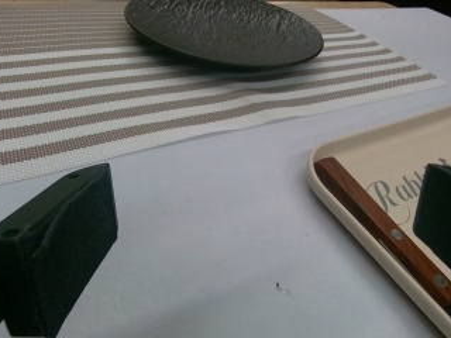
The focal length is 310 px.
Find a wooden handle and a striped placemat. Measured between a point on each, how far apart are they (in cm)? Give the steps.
Wooden handle: pixel (351, 195), depth ≈ 17.4 cm
Striped placemat: pixel (82, 96), depth ≈ 22.5 cm
Offset across the image ≈ 19.1 cm
Depth offset = 22.5 - 17.4 = 5.1 cm
Total distance = √(offset across the image² + depth offset²) = √(19.1² + 5.1²) = 19.8 cm
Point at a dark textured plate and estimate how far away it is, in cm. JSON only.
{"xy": [241, 33], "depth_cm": 34.4}
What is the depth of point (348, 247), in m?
0.165
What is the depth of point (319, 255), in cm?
15.8
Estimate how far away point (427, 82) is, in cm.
35.0
